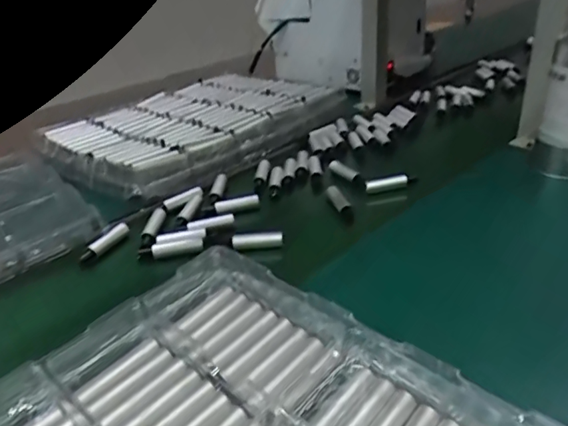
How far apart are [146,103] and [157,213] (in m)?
0.432

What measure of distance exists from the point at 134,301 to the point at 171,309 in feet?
0.151

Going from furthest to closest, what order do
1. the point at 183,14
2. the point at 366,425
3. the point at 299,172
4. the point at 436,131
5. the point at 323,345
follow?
the point at 183,14
the point at 436,131
the point at 299,172
the point at 323,345
the point at 366,425

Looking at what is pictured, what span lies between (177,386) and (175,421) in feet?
0.109

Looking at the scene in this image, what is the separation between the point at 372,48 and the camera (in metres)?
1.045

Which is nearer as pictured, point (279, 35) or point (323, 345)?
point (323, 345)

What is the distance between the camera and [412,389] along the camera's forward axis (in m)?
0.404

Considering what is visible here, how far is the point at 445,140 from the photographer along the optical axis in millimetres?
1085

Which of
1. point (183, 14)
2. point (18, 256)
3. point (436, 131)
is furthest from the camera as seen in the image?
point (183, 14)

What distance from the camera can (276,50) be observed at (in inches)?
49.91

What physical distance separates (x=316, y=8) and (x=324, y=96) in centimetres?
24.7

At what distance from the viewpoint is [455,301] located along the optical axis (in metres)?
0.818

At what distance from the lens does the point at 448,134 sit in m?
1.067

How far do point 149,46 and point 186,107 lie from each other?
1.020 ft

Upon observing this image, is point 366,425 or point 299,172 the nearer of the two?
point 366,425

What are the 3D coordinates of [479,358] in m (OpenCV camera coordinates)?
(0.323, 0.241, 0.838)

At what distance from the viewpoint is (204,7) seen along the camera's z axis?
1182mm

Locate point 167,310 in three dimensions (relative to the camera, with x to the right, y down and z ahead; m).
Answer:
(-0.117, 0.098, 0.509)

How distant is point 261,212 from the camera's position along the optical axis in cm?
75.3

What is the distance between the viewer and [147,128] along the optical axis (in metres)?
0.921

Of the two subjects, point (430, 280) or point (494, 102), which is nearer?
point (430, 280)

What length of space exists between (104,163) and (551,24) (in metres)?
0.685

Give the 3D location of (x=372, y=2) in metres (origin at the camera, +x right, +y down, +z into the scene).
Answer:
(0.174, -0.416, 1.000)
